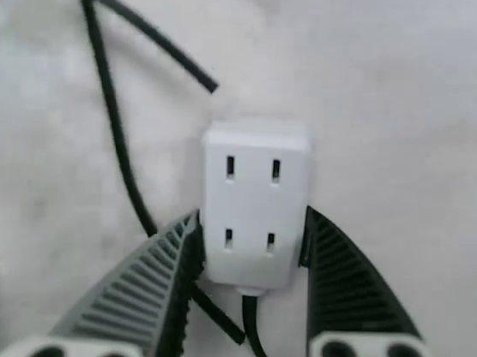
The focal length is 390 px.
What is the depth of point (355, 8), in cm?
10.1
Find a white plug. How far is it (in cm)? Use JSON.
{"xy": [257, 157], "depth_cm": 10.0}
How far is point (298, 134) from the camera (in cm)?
10.2
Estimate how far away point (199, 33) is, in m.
0.11
